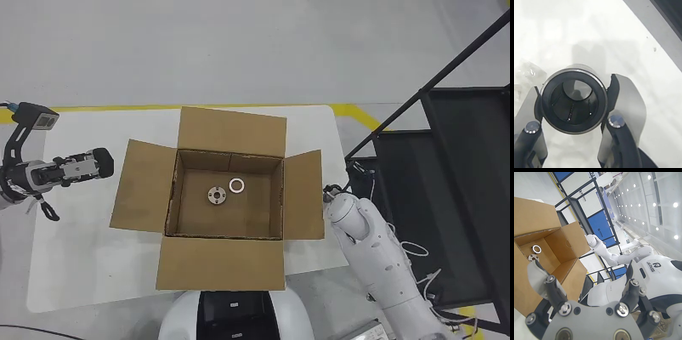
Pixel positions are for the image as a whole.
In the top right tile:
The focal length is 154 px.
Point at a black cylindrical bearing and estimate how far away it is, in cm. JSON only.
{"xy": [574, 102], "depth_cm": 14.4}
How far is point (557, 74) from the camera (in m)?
0.11
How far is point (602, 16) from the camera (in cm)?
15.9
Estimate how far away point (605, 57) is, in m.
0.17
